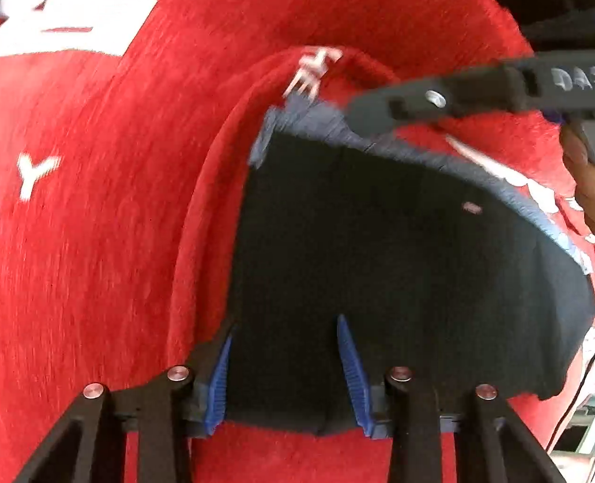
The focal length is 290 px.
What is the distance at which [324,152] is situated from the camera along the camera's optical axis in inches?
5.85

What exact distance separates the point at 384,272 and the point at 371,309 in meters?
0.020

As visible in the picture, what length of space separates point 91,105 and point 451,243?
230 mm

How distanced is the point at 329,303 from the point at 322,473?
9.2 cm

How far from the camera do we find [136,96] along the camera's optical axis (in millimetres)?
142

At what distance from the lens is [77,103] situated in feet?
0.396

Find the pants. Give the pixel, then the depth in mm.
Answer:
[381,252], 141 mm

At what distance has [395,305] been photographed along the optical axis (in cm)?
13.4

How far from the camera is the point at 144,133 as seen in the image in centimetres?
13.9

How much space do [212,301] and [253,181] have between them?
5.9 centimetres

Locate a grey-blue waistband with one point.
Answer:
[405, 148]

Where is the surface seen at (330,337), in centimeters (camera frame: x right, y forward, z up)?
(1.4, 11.8, -4.1)

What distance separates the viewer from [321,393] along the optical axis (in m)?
0.109

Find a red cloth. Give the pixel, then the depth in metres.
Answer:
[75, 252], 0.105 metres

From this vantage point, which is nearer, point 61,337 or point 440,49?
point 61,337

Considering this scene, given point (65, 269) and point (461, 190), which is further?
point (461, 190)

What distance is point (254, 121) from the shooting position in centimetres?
16.0

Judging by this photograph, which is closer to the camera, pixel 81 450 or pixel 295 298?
pixel 81 450

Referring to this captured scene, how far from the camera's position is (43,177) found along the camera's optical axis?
0.102m

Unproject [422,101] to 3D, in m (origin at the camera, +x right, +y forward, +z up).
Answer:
(0.041, 0.081, 0.045)
